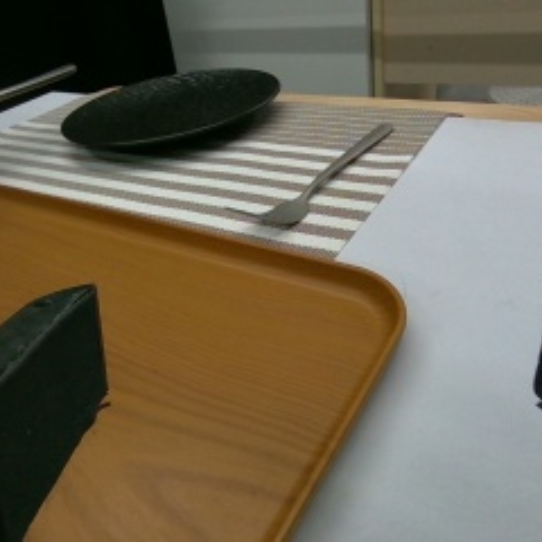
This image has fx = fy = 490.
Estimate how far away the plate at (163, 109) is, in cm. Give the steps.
Physical size ≈ 20.2 cm
Edges: (61, 131), (278, 87)
Size in pixels = √((278 − 61)² + (131 − 87)²) = 221 px
Depth = focal length × physical size / size in pixels = 490 × 20.2 / 221 = 44.8 cm
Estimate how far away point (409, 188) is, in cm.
31.1
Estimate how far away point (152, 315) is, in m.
0.237
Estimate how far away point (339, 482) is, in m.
0.159
